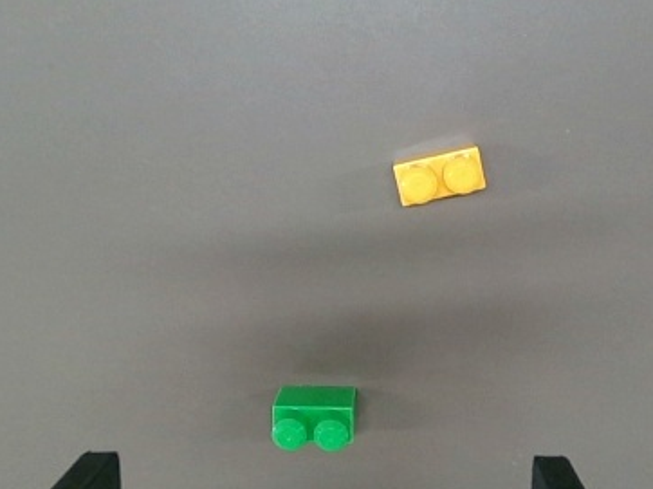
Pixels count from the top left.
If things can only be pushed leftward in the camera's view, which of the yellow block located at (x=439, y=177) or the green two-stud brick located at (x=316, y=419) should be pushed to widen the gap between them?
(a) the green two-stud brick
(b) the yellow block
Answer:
(a) the green two-stud brick
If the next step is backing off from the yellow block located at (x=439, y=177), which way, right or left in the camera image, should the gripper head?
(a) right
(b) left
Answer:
(b) left
